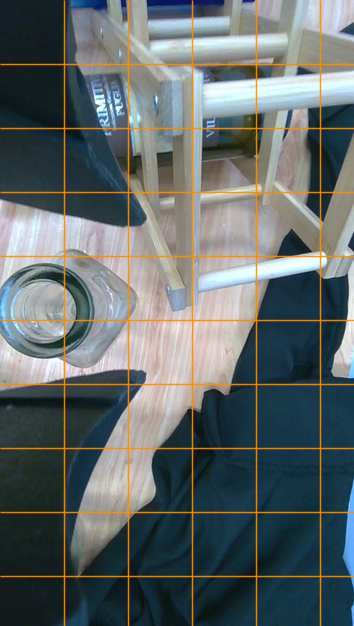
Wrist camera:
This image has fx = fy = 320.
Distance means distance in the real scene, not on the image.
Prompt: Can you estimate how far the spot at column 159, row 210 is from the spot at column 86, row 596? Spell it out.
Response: Fifteen inches

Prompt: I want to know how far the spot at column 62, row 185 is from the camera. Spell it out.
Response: Four inches

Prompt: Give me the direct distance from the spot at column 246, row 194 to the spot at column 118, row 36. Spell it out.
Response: Six inches

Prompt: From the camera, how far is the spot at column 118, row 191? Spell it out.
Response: Four inches

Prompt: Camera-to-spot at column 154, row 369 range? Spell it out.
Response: Fourteen inches

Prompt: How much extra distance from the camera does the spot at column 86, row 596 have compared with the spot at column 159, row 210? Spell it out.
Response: Two inches

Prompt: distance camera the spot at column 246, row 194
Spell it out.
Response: Eleven inches

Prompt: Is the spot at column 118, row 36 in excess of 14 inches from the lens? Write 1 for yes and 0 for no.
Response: 0

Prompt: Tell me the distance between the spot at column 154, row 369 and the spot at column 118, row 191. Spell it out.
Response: Eleven inches

